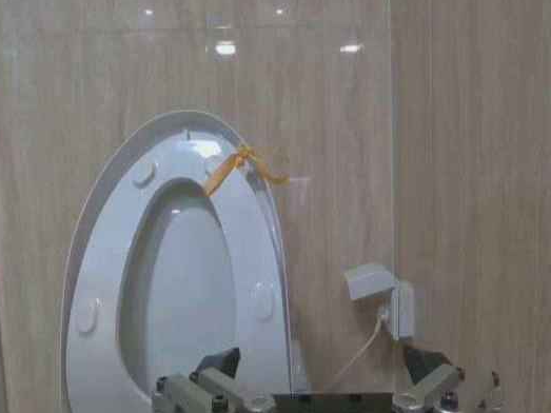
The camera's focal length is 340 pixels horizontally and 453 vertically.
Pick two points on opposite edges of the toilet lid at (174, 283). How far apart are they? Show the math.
Real size ≈ 36.6 cm
Opposite edges: (64, 292), (283, 275)
Size in pixels = sqrt((283 - 64)^2 + (292 - 275)^2) = 220 px
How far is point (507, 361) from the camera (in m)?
0.472
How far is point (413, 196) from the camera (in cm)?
80.0
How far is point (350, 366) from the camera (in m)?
0.964
